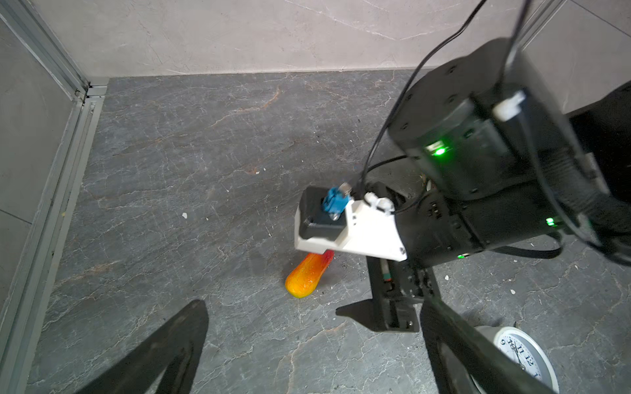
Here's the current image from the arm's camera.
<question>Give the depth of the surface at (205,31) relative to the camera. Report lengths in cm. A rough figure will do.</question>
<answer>That's 44 cm.</answer>
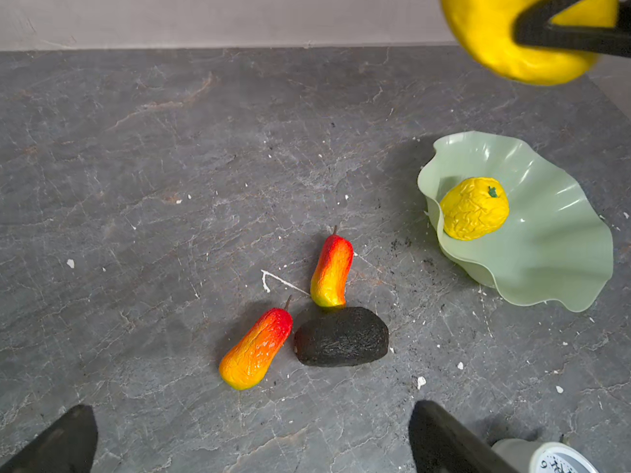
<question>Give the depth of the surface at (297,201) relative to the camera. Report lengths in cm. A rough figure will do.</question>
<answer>That's 42 cm.</answer>
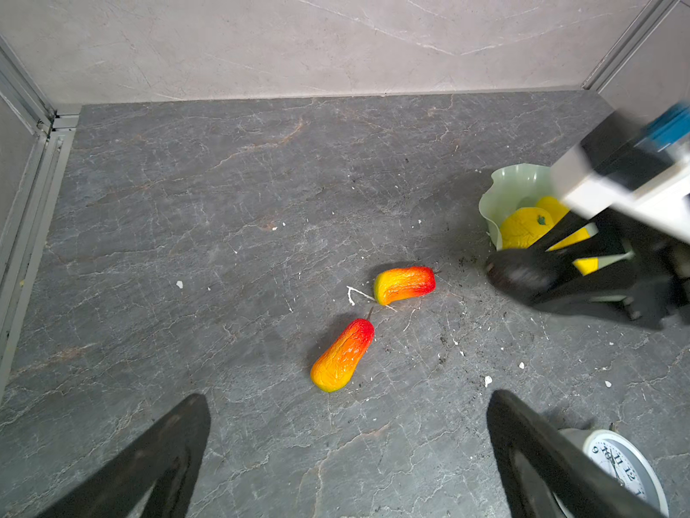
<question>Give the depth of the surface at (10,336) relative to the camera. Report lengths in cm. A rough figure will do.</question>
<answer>That's 30 cm.</answer>
